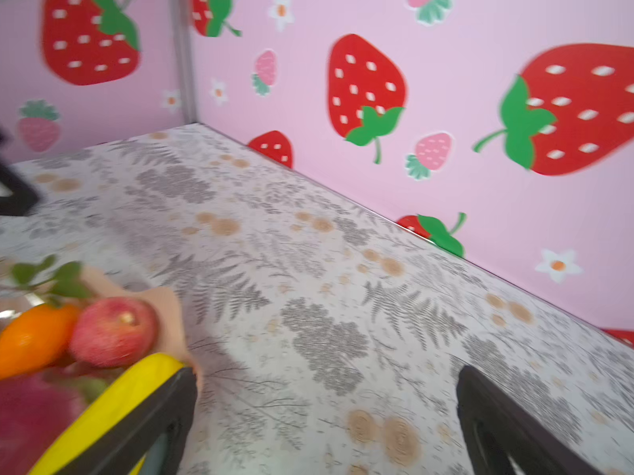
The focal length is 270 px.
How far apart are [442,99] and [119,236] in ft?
1.81

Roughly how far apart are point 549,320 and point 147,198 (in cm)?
70.4

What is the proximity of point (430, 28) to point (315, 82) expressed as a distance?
233 millimetres

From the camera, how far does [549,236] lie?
436 mm

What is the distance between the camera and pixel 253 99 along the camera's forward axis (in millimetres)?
655

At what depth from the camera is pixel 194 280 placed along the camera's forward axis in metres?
0.37

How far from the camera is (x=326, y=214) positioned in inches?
20.96

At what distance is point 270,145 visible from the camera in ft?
2.25

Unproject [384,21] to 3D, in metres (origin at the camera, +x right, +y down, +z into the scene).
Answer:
(0.115, -0.345, 0.440)

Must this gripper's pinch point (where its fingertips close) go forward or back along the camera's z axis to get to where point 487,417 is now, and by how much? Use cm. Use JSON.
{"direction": "back", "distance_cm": 1.9}

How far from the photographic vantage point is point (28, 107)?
1.701 ft

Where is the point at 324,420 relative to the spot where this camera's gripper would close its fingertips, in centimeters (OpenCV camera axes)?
(0.6, 12.5, 17.8)

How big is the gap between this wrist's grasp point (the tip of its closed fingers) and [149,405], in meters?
0.05

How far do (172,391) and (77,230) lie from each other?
0.44 m

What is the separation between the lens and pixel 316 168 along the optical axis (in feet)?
2.10

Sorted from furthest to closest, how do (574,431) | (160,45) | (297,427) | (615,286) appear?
(160,45), (615,286), (574,431), (297,427)

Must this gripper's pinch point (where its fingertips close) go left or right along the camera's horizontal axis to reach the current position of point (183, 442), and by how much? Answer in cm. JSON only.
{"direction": "left", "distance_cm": 4.6}

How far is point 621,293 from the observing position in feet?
1.36

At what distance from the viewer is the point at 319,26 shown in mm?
501

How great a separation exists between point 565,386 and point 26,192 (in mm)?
556

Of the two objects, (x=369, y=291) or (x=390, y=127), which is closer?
(x=369, y=291)

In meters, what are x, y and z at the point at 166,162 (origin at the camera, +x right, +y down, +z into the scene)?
(-0.316, -0.148, 0.572)

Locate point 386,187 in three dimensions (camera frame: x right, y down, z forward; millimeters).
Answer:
(149, -101, 564)

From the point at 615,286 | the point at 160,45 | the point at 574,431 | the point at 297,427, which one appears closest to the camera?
the point at 297,427

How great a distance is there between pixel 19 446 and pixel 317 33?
24.42 inches

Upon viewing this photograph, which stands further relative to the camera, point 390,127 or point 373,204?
point 373,204

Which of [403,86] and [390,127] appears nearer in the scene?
[403,86]
